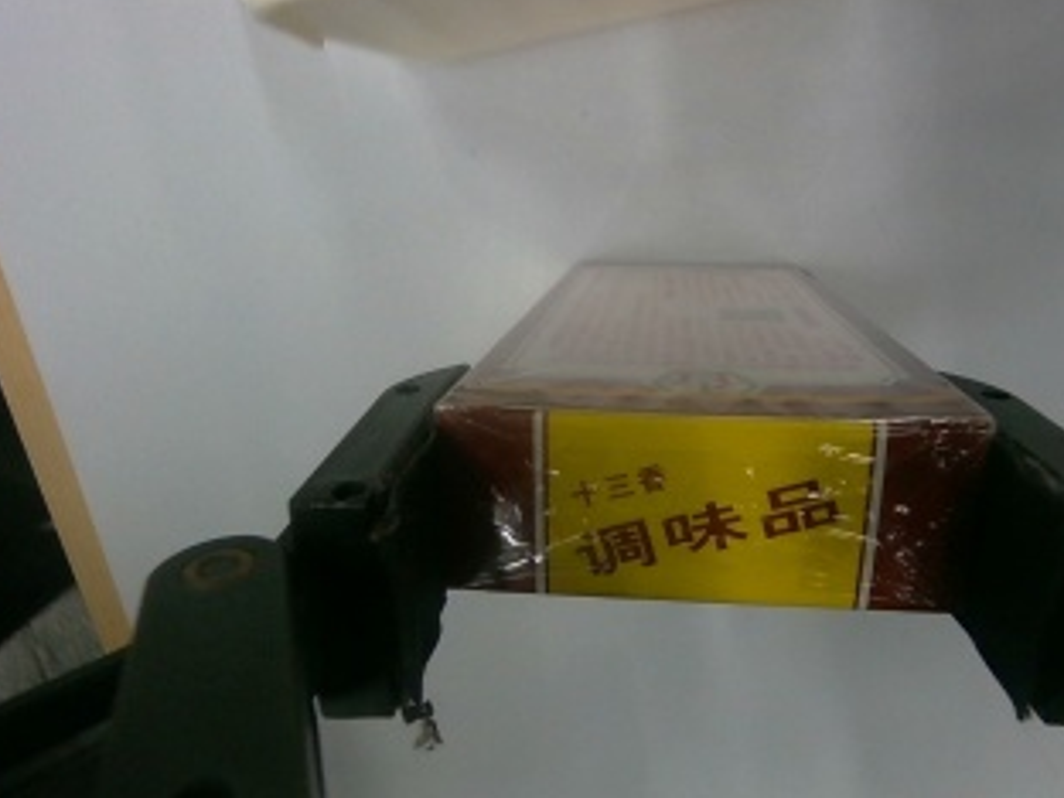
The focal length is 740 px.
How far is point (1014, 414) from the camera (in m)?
0.084
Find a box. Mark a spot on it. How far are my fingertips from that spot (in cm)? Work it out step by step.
Where the fingertips would meet: pixel (674, 431), depth: about 11.2 cm
Box: pixel (711, 448), depth: about 6.9 cm
Forward = object depth - fingertip depth = 6.9 - 11.2 = -4.3 cm
Right of the fingertips: about 0.0 cm
Down from the fingertips: about -0.1 cm
Total distance = sqrt(forward^2 + right^2 + down^2) = sqrt((-4.3)^2 + 0.0^2 + (-0.1)^2) = 4.3 cm
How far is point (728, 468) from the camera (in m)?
0.069
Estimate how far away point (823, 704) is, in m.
0.226
